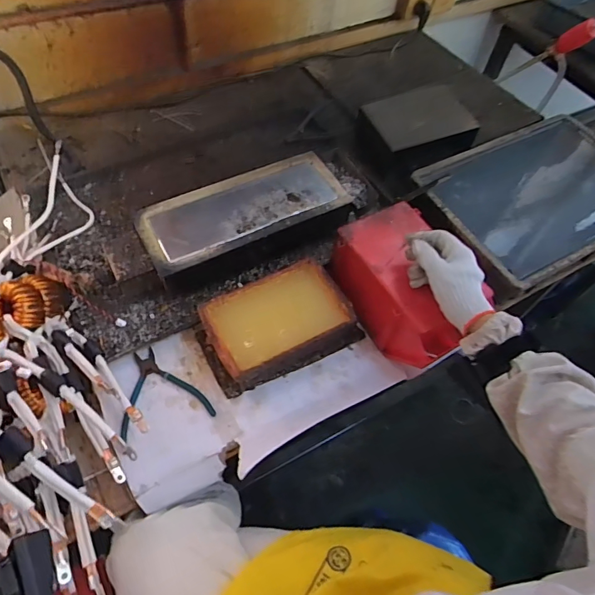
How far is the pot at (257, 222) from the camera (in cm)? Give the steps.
Edge pixels: (150, 259), (340, 183)
True span across the line of sight: about 35.1 cm
Span in the image = sqrt((340 - 150)^2 + (259 - 183)^2) = 205 px
Focal length: about 430 px
Distance = focal length * true span / span in the image = 430 * 35.1 / 205 = 73.6 cm
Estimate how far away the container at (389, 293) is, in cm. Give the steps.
Edge pixels: (366, 216), (428, 366)
True span across the line of sight: about 24.7 cm
Span in the image = sqrt((428 - 366)^2 + (366 - 216)^2) = 162 px
Distance = focal length * true span / span in the image = 430 * 24.7 / 162 = 65.6 cm
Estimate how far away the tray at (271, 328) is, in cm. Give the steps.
Edge pixels: (206, 356), (345, 296)
True span across the line of sight: about 23.0 cm
Span in the image = sqrt((345 - 206)^2 + (356 - 296)^2) = 151 px
Distance = focal length * true span / span in the image = 430 * 23.0 / 151 = 65.5 cm
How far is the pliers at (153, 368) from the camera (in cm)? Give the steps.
Edge pixels: (123, 414), (216, 414)
True span across the line of sight: about 13.3 cm
Span in the image = 216 - 123 = 93 px
Distance = focal length * true span / span in the image = 430 * 13.3 / 93 = 61.5 cm
